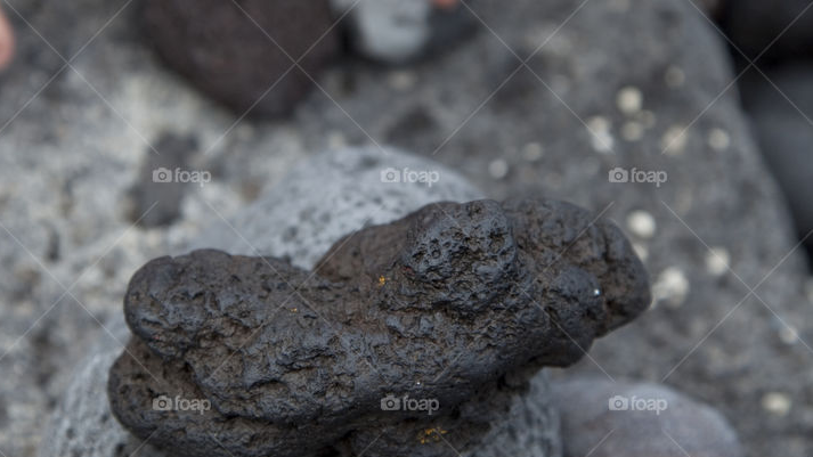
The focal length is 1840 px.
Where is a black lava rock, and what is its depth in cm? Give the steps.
Pixel: (368, 336)
Edge pixels: (110, 392), (644, 275)
Apparent size = √((644 − 110)² + (392 − 275)²) = 547 px
Physical size ≈ 11.4 cm
Distance from the camera = focal length × physical size ÷ apparent size = 1840 × 11.4 ÷ 547 = 38.3 cm
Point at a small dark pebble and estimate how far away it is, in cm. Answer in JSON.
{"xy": [242, 19], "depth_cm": 52.3}
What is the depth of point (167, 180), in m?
0.514
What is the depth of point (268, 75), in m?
0.519
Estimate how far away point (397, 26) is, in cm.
52.9
